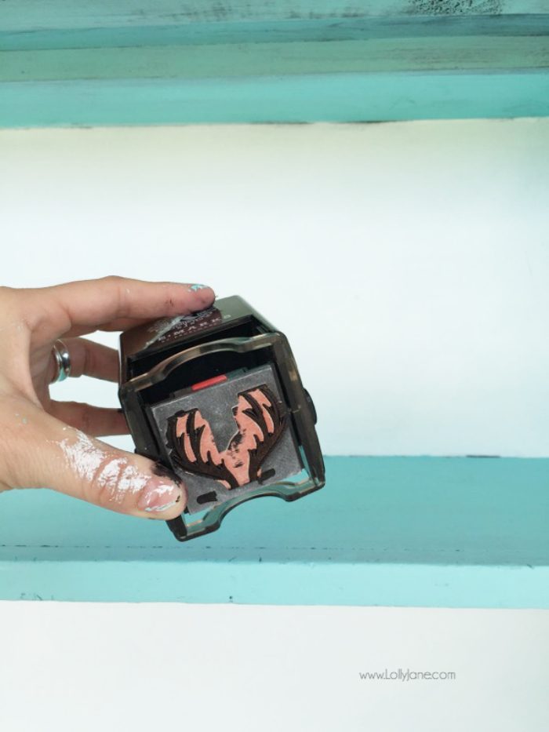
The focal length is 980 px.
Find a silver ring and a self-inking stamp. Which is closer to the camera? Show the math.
Silver ring: pixel (61, 361), depth ≈ 38.5 cm
Self-inking stamp: pixel (219, 411), depth ≈ 29.4 cm
Comparison: 29.4 < 38.5
Closer to the camera: self-inking stamp
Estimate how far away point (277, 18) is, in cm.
30.4
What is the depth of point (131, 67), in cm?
34.2
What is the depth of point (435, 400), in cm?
43.8
